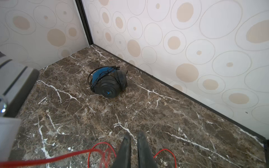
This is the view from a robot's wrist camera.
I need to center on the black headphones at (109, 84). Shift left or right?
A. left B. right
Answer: A.
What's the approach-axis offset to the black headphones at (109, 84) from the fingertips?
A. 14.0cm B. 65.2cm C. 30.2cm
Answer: C.
